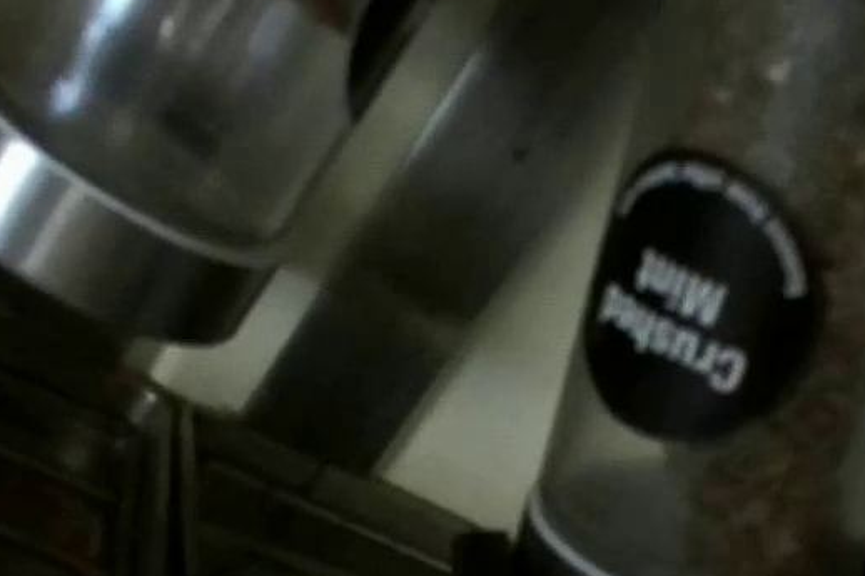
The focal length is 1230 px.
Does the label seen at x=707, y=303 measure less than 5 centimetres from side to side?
Yes.
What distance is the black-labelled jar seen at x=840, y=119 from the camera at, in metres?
0.116 metres.
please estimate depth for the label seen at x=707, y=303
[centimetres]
12.7 centimetres.
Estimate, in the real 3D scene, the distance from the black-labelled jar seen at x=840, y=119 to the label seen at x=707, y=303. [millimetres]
22 millimetres.
